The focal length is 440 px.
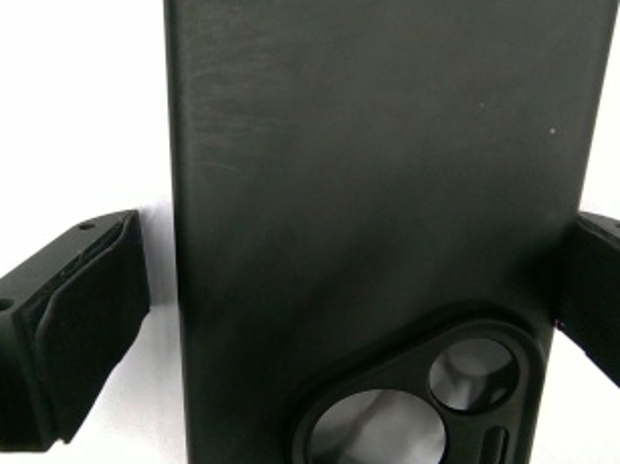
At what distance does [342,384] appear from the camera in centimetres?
8.1

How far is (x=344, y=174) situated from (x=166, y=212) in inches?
1.60

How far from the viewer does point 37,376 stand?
63 mm

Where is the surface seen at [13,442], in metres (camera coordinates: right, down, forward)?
(-0.044, 0.031, 0.065)

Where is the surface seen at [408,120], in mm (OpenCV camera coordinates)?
(16, -18, 70)

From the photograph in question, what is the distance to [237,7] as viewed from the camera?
0.065 m

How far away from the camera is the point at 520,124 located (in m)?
0.072

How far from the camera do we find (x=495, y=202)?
0.246 feet

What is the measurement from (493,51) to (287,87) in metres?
0.033

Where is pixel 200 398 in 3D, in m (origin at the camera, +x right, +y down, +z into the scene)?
(-0.021, 0.031, 0.083)

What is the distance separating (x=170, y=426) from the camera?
0.109 m

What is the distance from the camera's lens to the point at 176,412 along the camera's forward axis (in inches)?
4.25

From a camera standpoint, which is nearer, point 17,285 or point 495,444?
point 17,285

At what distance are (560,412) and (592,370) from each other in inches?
0.54

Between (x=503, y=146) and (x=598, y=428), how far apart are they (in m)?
0.085

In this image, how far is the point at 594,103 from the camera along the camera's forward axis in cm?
7.4

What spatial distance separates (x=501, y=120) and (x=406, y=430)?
0.211 feet

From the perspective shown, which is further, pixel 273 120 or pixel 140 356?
pixel 140 356

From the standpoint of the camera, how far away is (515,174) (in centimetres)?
7.4
